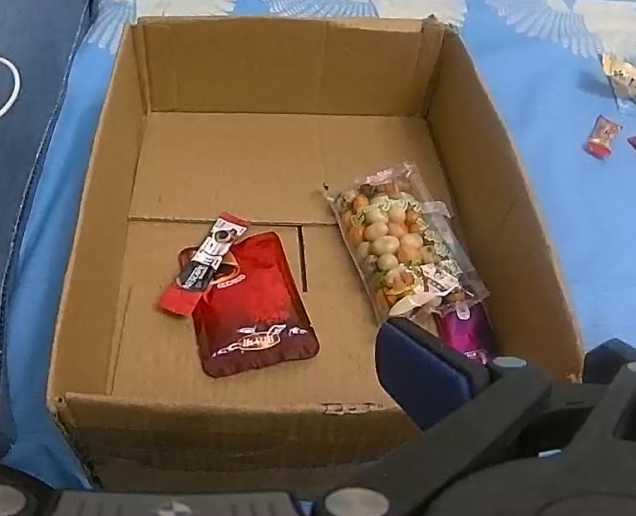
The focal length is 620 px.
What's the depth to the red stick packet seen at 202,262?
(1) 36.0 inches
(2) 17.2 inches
2
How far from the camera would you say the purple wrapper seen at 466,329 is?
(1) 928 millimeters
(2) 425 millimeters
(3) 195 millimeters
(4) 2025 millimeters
2
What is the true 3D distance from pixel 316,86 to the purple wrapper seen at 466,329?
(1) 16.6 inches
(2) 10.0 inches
2
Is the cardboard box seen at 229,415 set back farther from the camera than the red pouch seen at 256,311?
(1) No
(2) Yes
1
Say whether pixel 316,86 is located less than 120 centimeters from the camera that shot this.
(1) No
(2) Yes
2
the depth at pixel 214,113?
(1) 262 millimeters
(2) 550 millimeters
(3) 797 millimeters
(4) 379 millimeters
2
